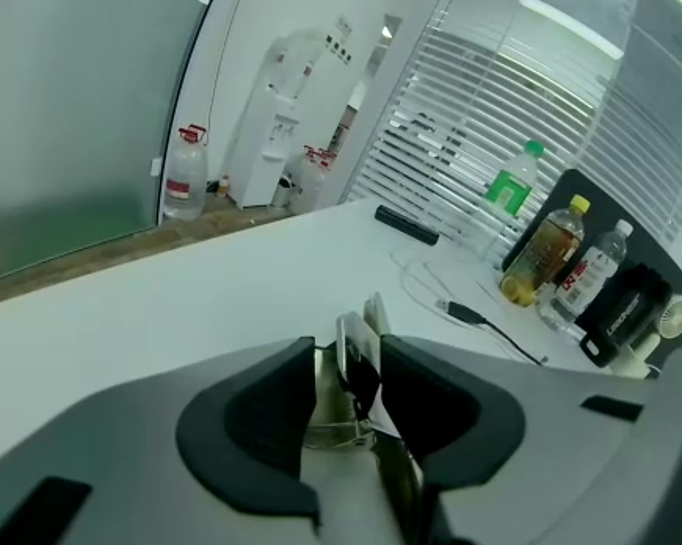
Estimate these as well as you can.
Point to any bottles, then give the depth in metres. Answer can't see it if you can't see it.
(555, 246), 0.286 m
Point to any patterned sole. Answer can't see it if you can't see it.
can't see it
